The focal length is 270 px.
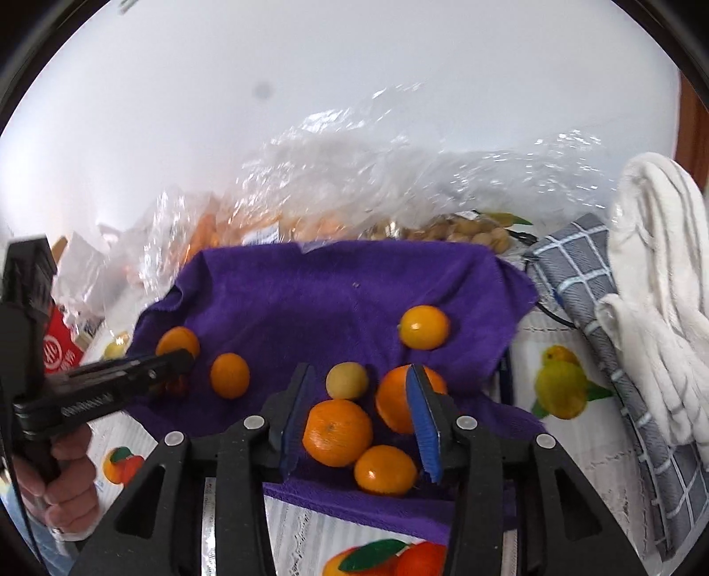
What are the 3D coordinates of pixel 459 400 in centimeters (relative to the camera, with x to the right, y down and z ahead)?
(6.4, 6.3, 15.9)

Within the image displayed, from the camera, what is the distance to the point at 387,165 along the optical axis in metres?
0.25

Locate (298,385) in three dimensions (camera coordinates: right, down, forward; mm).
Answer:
(-22, 31, 96)

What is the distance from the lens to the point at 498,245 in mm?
249

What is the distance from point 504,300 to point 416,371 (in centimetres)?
11.1

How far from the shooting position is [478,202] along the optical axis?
0.20 m

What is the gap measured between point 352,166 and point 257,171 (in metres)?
0.12

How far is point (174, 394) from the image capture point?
186 millimetres

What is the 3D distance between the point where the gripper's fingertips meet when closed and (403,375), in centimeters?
3.0

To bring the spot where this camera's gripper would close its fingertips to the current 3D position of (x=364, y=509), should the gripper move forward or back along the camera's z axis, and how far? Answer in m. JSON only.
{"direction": "back", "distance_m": 0.026}

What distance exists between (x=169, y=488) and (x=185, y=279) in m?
0.28

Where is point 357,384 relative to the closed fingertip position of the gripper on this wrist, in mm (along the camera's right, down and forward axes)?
(-2, 15, 37)

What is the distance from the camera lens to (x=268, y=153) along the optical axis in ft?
0.95

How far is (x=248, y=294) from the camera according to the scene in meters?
0.27

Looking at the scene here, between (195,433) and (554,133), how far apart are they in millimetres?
472

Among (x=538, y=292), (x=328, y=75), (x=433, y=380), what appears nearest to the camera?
(x=433, y=380)

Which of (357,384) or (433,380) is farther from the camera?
(357,384)

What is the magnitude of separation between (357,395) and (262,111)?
0.33 metres

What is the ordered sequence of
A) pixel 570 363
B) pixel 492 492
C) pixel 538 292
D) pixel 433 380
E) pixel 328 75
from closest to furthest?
pixel 492 492 → pixel 433 380 → pixel 570 363 → pixel 538 292 → pixel 328 75

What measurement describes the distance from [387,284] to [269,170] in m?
0.20

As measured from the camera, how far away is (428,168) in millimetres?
219

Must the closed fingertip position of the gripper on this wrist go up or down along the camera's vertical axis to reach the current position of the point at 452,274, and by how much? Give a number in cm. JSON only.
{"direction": "up", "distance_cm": 5.9}

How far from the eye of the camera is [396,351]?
7.62 inches

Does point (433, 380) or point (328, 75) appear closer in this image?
point (433, 380)

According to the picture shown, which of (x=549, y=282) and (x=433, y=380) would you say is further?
(x=549, y=282)

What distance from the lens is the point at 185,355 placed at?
16.8 cm

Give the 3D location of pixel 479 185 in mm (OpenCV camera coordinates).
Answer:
(98, -94, 195)
